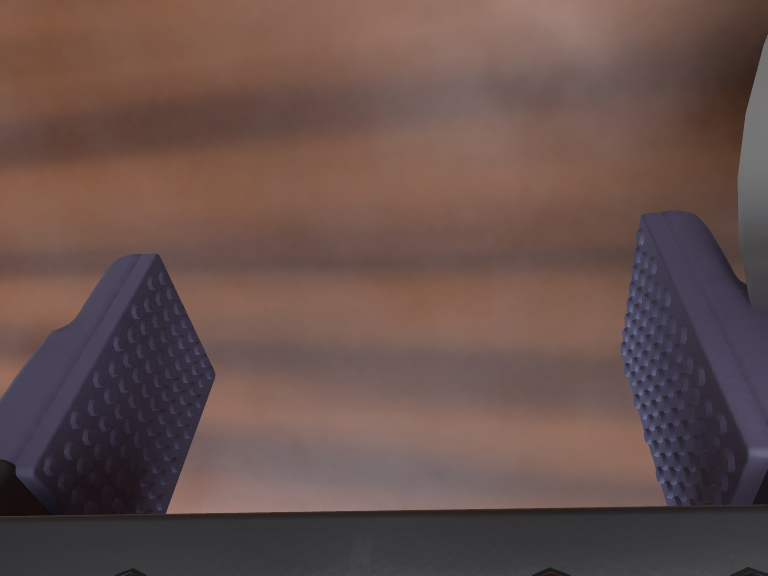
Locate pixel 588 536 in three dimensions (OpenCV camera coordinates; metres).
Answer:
(0.020, 0.025, 0.061)

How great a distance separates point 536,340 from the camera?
6.91 inches

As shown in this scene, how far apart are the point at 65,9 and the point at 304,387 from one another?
133 millimetres

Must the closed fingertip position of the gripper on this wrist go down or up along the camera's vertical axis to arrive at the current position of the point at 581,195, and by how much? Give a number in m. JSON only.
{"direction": "up", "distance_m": 0.028}

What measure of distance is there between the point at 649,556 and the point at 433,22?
137 mm

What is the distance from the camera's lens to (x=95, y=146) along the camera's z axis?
19.0 centimetres

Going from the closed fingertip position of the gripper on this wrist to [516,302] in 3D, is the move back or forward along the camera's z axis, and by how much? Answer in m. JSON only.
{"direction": "forward", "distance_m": 0.042}

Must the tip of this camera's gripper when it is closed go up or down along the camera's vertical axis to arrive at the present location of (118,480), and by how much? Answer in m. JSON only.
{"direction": "down", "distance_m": 0.030}

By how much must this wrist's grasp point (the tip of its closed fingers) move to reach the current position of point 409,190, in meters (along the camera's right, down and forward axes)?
(0.004, -0.031, 0.040)

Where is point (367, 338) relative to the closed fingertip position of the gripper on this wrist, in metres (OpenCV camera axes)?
(-0.008, 0.012, 0.056)

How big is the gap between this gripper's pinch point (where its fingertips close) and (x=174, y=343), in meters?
0.048

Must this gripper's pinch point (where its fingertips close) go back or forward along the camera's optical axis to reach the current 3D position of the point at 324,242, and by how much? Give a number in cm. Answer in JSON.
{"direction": "forward", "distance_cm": 5.0}

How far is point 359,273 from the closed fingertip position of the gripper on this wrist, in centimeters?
5.2

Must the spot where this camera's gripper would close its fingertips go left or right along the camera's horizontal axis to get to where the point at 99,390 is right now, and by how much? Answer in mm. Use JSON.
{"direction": "left", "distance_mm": 51}

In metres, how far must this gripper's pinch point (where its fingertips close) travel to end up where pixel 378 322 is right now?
0.054

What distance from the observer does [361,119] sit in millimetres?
169

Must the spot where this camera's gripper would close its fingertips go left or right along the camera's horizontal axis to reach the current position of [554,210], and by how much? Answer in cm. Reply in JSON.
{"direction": "right", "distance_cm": 4.3}

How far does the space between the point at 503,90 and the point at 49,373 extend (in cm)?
12.2

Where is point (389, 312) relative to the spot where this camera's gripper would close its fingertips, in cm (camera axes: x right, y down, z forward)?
(-0.1, 0.4, 5.2)

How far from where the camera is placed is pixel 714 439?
82 millimetres
